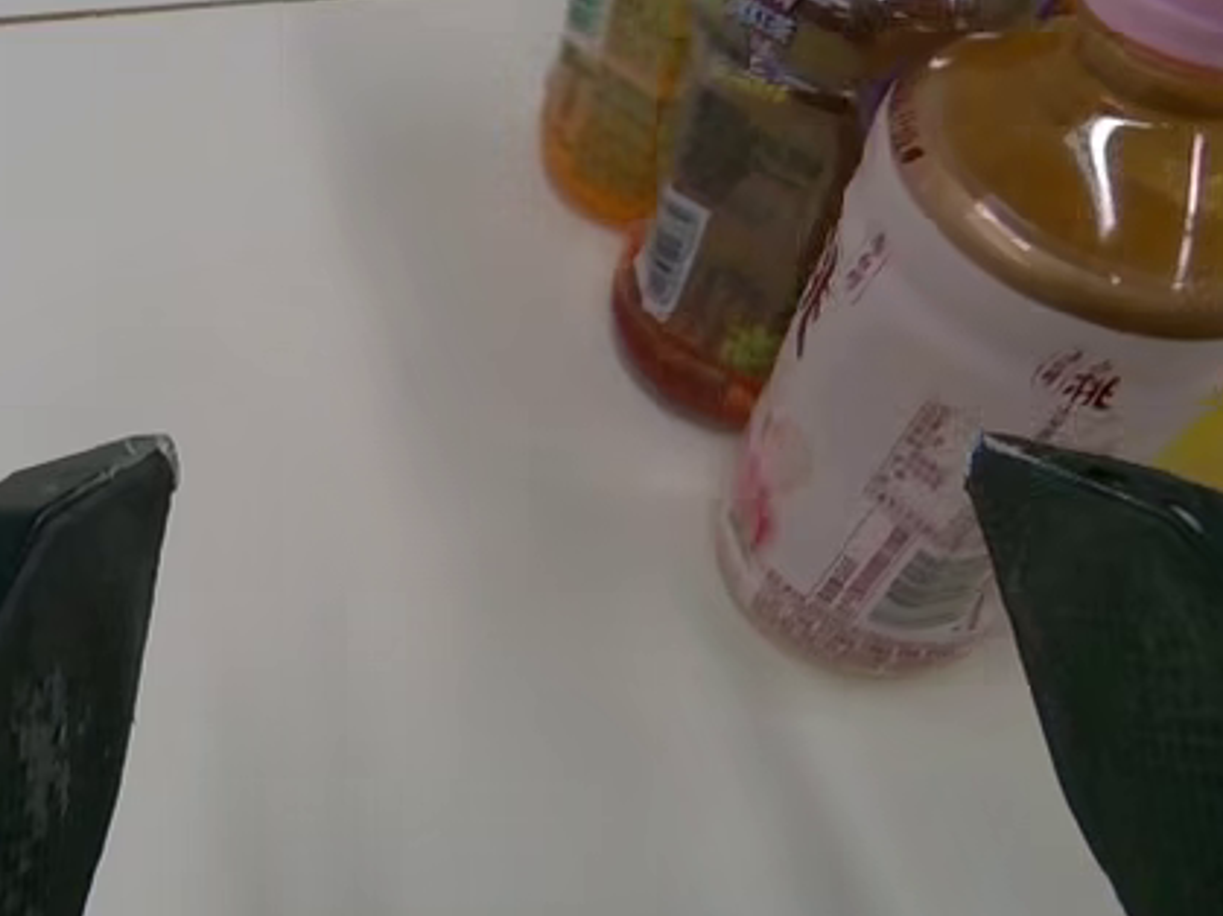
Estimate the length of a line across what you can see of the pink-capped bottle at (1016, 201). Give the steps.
True size ≈ 6.2 cm
Endpoints: (899, 84), (1216, 402)
Size in the image = √((1216 − 899)² + (402 − 84)²) = 449 px
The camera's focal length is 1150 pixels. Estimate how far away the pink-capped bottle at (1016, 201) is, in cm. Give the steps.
Depth = focal length × true size ÷ size in the image = 1150 × 6.2 ÷ 449 = 15.9 cm
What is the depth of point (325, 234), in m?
0.295
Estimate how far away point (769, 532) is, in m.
0.212
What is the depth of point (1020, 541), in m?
0.095
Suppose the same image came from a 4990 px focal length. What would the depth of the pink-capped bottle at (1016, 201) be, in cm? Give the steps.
Depth = focal length × true size ÷ size in the image = 4990 × 6.2 ÷ 449 = 68.9 cm
